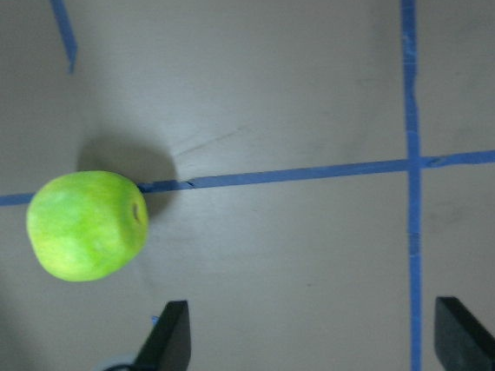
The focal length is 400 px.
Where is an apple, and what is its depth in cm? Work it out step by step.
Location: (88, 218)
Opposite edges: (75, 173), (101, 277)
Span in pixels = sqrt((101 - 75)**2 + (277 - 173)**2) = 107 px
Actual span ~ 7.8 cm
Depth = focal length * actual span / span in pixels = 400 * 7.8 / 107 = 29.2 cm
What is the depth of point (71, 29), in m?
0.287
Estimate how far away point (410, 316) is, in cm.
36.7
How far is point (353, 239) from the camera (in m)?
0.339
